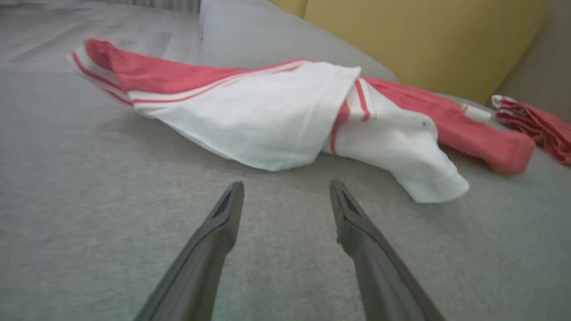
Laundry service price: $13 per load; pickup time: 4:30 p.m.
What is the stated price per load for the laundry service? The stated price is $13 per load.
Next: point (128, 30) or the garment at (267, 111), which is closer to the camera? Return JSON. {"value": "garment at (267, 111)"}
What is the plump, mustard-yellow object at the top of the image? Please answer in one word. Cushion
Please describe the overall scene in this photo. A two-fingered gripper faces a grey upholstered surface on which red and white striped fabric lies loosely. Another piece of red and white fabric is visible at the right edge. Behind them are a grey padded shape and a mustard-yellow one, with light wood-look flooring at the upper left.
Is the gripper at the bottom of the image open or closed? The gripper is open.
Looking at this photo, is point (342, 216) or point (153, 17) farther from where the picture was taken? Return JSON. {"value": "point (153, 17)"}
